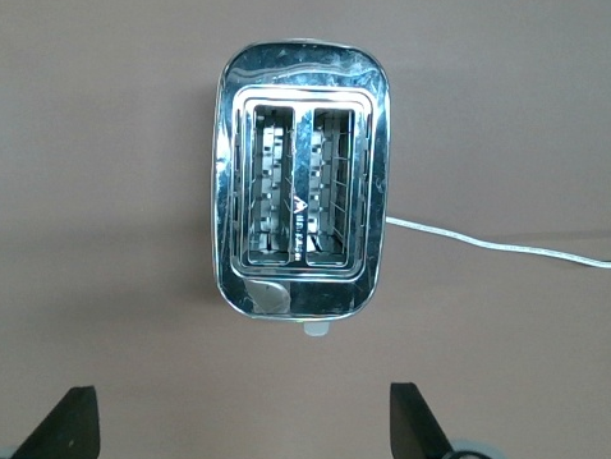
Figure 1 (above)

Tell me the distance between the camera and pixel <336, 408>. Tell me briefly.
Depth: 66.1 centimetres.
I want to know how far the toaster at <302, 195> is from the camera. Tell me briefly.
Close to 44.1 centimetres.
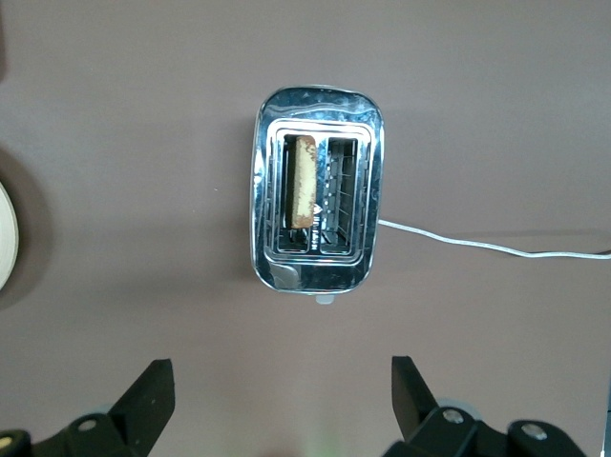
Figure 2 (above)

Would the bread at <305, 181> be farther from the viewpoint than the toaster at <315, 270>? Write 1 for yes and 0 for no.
0
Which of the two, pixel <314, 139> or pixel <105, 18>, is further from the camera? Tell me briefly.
Pixel <105, 18>, by depth.
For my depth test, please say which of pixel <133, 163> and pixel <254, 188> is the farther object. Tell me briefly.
My answer is pixel <133, 163>.
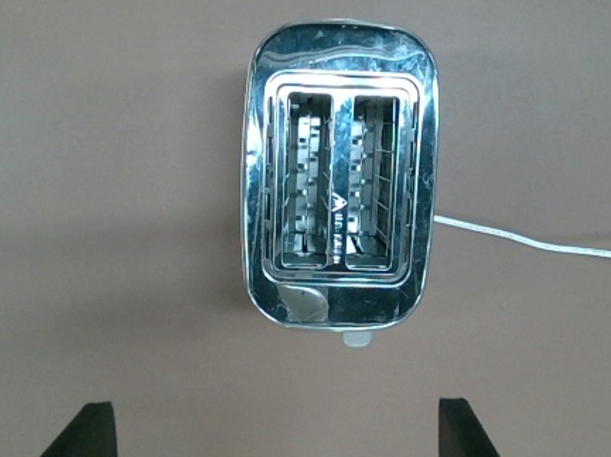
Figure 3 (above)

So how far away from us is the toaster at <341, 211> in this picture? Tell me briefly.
It's roughly 44.4 centimetres from the lens.
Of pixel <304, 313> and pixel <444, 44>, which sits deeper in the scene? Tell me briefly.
Probably pixel <444, 44>.
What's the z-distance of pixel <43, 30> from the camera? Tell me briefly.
Looks like 58.0 centimetres.
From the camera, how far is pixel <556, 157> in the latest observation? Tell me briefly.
Its depth is about 60.4 centimetres.
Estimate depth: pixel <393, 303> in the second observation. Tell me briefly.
Close to 65.6 centimetres.
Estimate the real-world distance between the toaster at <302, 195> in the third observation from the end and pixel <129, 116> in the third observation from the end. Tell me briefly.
The distance is about 27.1 centimetres.
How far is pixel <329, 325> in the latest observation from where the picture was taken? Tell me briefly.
Looks like 45.6 centimetres.
